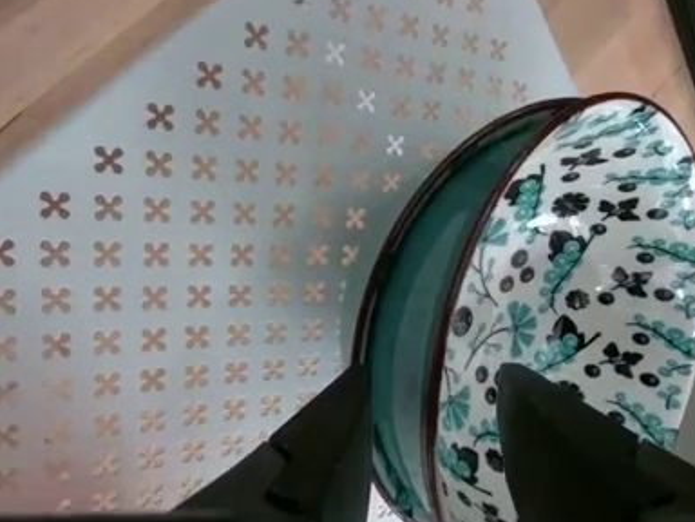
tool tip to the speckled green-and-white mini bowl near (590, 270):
9.8cm
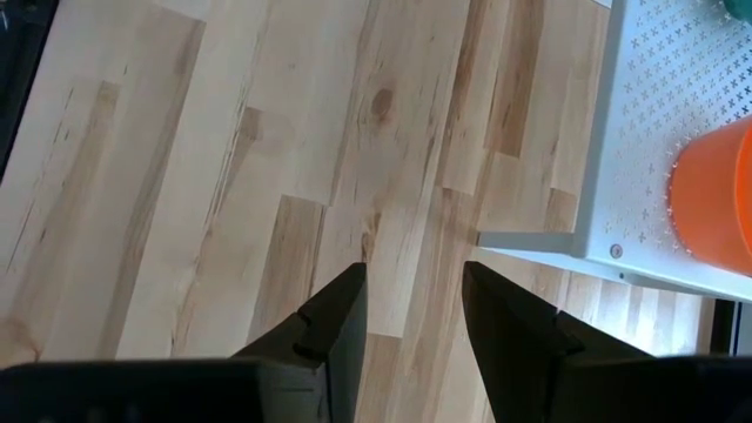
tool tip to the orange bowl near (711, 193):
22.6cm
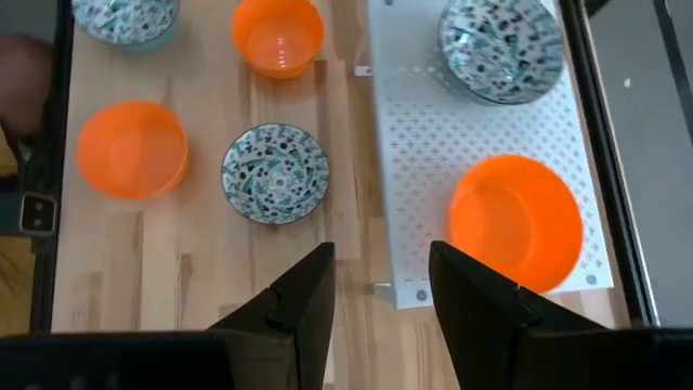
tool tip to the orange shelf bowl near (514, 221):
26.3cm
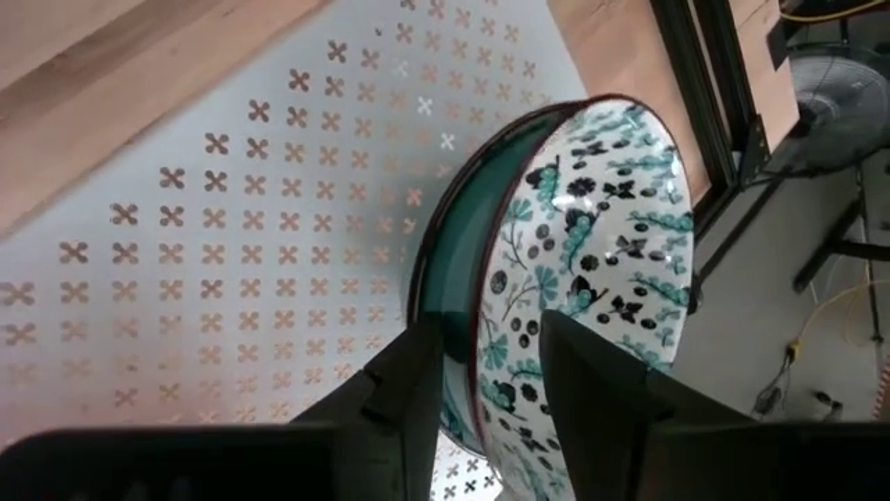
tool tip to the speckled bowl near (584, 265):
8.1cm
